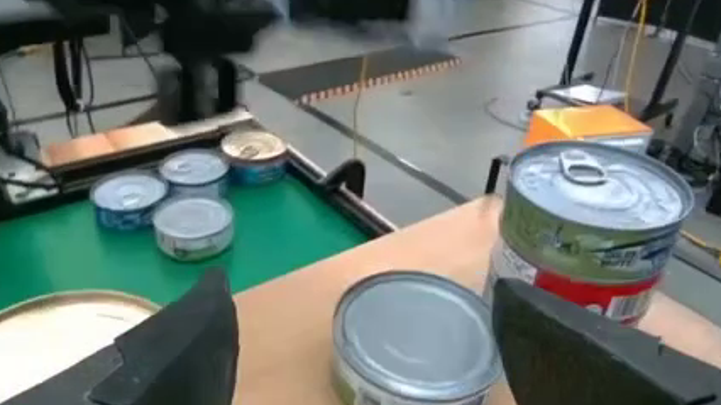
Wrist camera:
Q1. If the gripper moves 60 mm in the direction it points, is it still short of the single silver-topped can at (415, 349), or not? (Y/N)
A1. Y.

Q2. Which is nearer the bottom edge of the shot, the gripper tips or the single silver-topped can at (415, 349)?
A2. The single silver-topped can at (415, 349).

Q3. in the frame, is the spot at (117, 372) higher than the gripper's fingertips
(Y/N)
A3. N.

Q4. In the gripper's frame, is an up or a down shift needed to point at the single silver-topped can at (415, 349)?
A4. Down.

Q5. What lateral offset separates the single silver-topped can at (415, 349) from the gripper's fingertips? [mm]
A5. Right: 33 mm.

